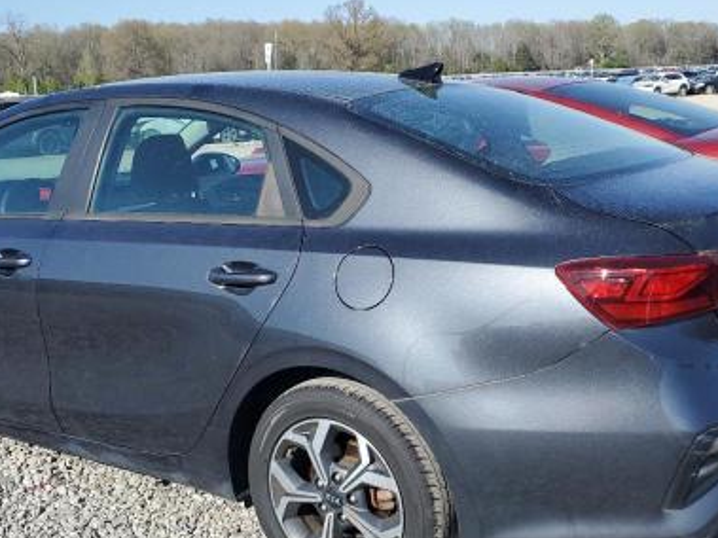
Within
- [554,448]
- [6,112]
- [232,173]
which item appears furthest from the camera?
[6,112]

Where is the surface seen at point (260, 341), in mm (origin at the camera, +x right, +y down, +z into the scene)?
(-305, 226, 2966)

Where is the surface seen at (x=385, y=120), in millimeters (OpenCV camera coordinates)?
(82, -465, 3084)

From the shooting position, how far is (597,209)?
2693mm

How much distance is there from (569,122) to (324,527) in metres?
1.80

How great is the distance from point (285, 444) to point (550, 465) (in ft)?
2.87

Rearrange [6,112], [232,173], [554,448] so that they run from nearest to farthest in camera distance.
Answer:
[554,448] → [232,173] → [6,112]

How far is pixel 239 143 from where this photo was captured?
3.30 meters

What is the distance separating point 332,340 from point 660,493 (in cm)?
98

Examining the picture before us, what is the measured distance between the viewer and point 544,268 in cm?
257

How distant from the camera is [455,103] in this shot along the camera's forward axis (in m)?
3.54

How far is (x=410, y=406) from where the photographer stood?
271cm

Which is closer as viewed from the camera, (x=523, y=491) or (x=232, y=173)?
(x=523, y=491)

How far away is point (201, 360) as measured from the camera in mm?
3125

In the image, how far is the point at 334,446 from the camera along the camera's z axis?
116 inches

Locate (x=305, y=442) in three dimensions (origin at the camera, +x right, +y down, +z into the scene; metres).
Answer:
(-0.16, 0.54, 2.96)

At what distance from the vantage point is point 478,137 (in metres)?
3.13

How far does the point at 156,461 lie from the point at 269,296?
33.8 inches

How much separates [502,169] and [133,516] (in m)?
1.98

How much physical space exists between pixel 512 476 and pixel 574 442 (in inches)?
7.9

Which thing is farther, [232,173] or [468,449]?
[232,173]

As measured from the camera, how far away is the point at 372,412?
9.14 feet

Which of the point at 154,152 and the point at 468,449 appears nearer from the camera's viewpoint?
the point at 468,449
